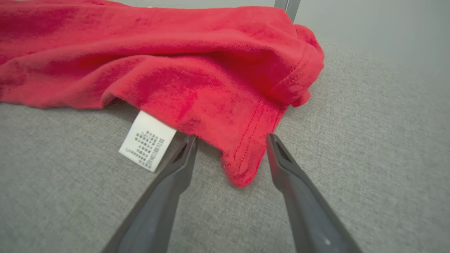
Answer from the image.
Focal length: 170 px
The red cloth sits 4.9 inches from the camera.
